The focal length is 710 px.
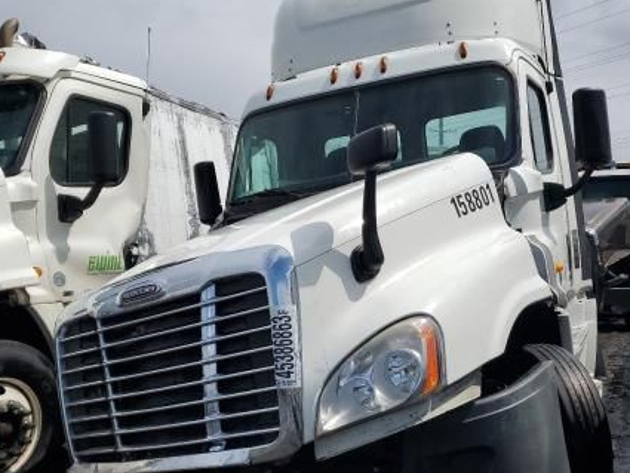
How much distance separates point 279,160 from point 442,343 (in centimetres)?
234

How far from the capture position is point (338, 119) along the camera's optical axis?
4.41 metres

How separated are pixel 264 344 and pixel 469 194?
131cm

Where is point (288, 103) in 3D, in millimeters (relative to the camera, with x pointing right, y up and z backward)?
(-169, 862, -4710)

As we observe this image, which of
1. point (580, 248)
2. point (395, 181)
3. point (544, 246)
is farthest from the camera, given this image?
point (580, 248)

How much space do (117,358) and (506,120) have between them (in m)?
2.47

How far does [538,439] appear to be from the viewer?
8.37ft

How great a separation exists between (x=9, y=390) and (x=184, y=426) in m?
2.23

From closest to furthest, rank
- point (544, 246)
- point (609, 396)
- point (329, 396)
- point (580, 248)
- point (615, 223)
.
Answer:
point (329, 396) → point (544, 246) → point (580, 248) → point (609, 396) → point (615, 223)

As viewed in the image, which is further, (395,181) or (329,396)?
(395,181)

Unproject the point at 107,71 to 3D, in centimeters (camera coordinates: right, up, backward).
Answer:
(-163, 129, -584)

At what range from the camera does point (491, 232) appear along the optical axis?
10.7 ft

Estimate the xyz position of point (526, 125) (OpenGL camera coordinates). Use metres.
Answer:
(1.20, 0.63, -4.03)

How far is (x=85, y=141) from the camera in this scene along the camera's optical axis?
544 centimetres

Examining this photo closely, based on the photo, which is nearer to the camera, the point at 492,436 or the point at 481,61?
the point at 492,436

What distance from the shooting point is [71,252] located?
17.3ft

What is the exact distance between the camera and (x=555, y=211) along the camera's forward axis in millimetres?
4320

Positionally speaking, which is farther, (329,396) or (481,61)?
(481,61)

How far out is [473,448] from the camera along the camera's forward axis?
2.49m

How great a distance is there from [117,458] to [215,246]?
3.04 feet

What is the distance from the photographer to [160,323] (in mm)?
2718

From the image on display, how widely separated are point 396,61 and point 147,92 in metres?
2.71

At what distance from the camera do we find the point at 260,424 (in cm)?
246
